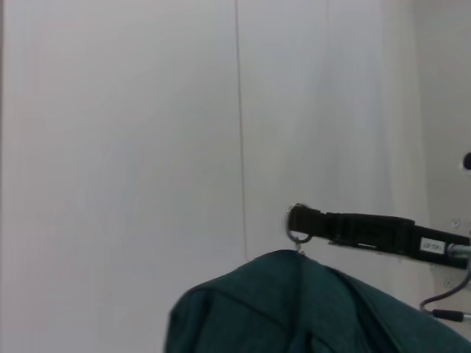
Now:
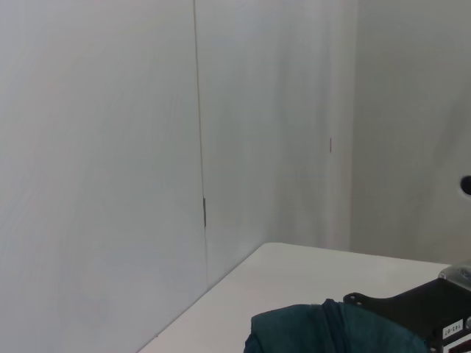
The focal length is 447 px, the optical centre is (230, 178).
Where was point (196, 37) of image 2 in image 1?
[245, 129]
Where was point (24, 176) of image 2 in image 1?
[89, 207]
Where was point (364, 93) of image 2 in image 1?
[440, 207]
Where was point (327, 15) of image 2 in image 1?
[385, 129]
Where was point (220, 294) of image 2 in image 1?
out of view
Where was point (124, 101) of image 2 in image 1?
[176, 167]
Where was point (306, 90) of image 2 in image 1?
[365, 193]
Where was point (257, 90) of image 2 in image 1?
[307, 182]
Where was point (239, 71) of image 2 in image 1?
[288, 162]
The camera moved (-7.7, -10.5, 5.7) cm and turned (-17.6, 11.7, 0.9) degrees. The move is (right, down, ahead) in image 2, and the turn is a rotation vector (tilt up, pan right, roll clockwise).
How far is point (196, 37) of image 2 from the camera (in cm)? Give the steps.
Same point in image 1: (245, 129)
Lens distortion: small
With the camera's turn undone = (245, 129) rotated by (17.6, -11.7, -0.9) degrees = (147, -22)
Disparity in y = -22 - 37 = -59 px
Pixels from centre = -22 - 178 = -200 px
Depth = (focal length * move down - pixels from centre * move ahead) / disparity = (447 * (-10.5) - (-200) * 5.7) / (-59) = (-4693.5 - (-1140)) / (-59) = -3553.5 / (-59) = 60.2 cm
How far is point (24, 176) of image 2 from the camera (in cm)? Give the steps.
Same point in image 1: (89, 207)
Lens distortion: small
With the camera's turn undone = (89, 207) rotated by (17.6, -11.7, -0.9) degrees = (-27, 66)
Disparity in y = 66 - 176 = -110 px
Pixels from centre = 66 - 178 = -112 px
Depth = (focal length * move down - pixels from centre * move ahead) / disparity = (447 * (-10.5) - (-112) * 5.7) / (-110) = (-4693.5 - (-638.4)) / (-110) = -4055.1 / (-110) = 36.9 cm
